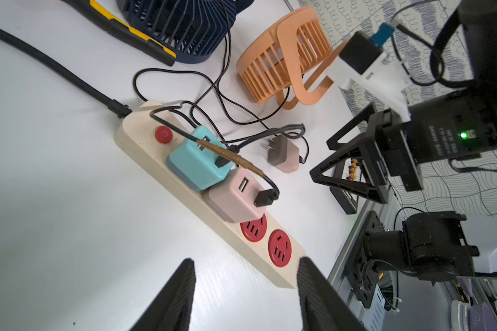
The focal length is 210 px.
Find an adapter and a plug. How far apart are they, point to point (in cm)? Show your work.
Adapter: pixel (284, 151), depth ≈ 30.9 cm
Plug: pixel (231, 196), depth ≈ 16.8 cm
Gap in the image plane ≈ 7.7 cm
Depth gap = 30.9 - 16.8 = 14.1 cm
Distance = √(gap in the image plane² + depth gap²) = √(7.7² + 14.1²) = 16.1 cm
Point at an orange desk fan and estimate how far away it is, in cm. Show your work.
Position in the image: (292, 46)
Opposite edges: (264, 31), (321, 96)
Span in pixels = √((321 - 264)² + (96 - 31)²) = 86 px
True span ≈ 10.6 cm
Distance = focal length · true span / span in pixels = 210 · 10.6 / 86 = 25.9 cm
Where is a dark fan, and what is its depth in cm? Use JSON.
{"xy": [169, 6], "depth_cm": 21.8}
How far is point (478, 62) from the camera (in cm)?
15.6
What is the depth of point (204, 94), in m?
0.27
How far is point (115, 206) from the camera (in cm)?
17.5
